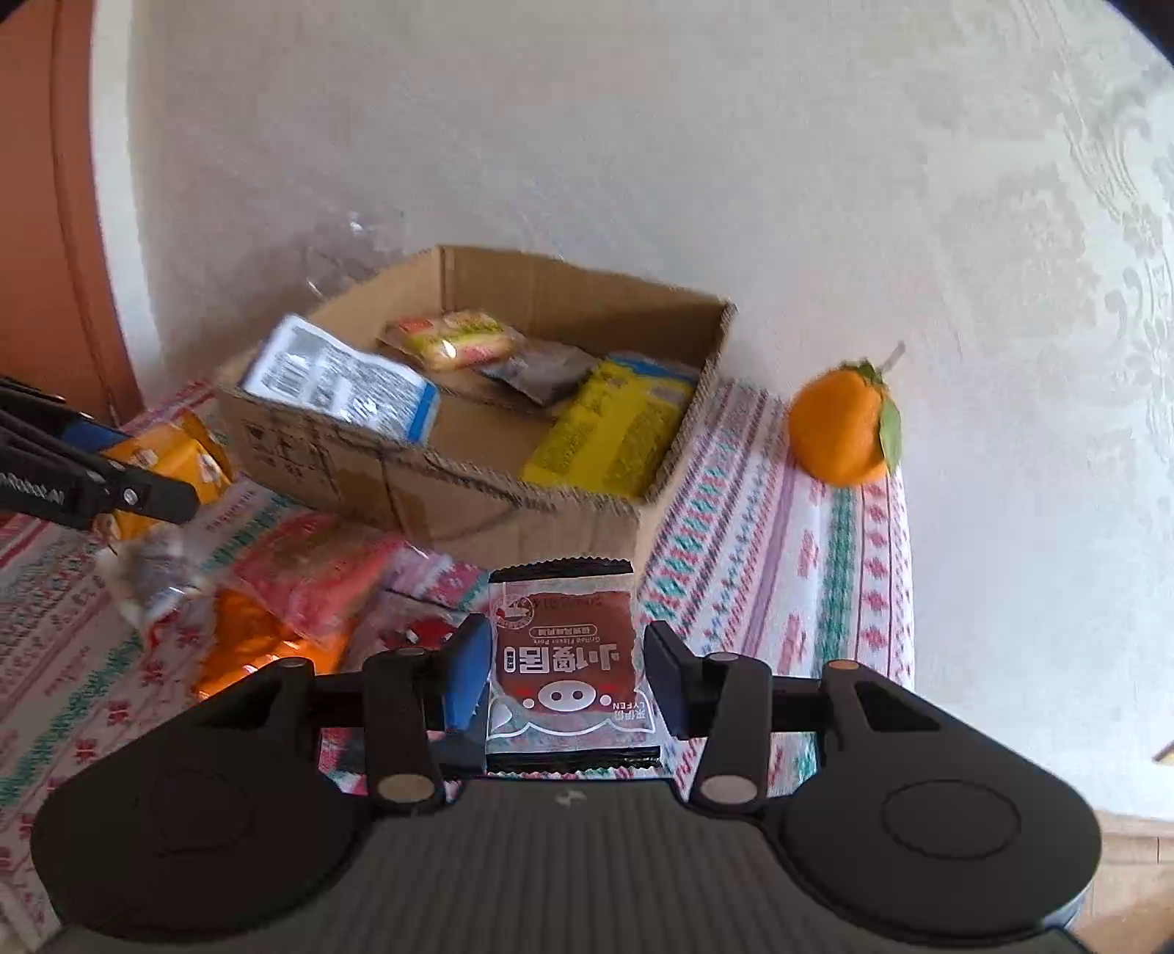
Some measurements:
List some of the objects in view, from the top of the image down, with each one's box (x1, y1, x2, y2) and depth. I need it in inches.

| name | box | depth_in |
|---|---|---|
| cardboard box | [216, 247, 734, 568] | 9.1 |
| yellow snack packet | [380, 310, 520, 371] | 14.7 |
| yellow snack packet | [520, 355, 697, 498] | 12.4 |
| orange fruit | [788, 361, 900, 487] | 12.8 |
| yellow snack packet | [95, 412, 233, 540] | 7.9 |
| red snack packet | [224, 511, 402, 644] | 8.7 |
| clear plastic snack packet | [95, 523, 208, 635] | 8.7 |

